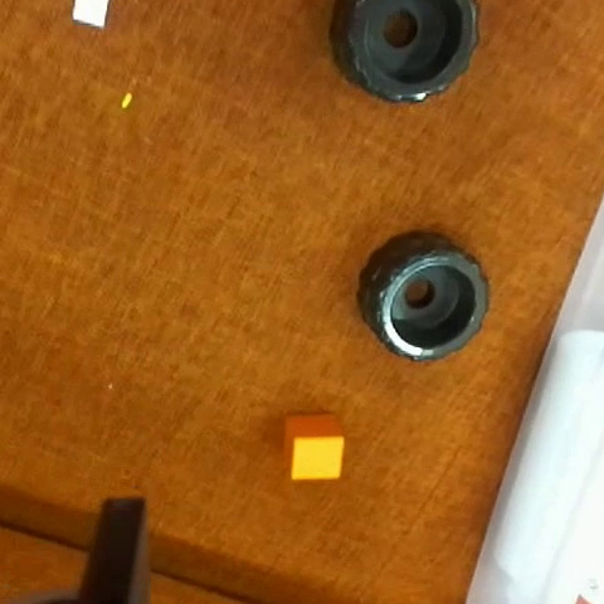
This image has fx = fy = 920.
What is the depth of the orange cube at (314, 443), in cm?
48.7
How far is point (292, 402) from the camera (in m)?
0.492
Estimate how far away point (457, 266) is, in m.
0.438
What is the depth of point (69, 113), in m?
0.416
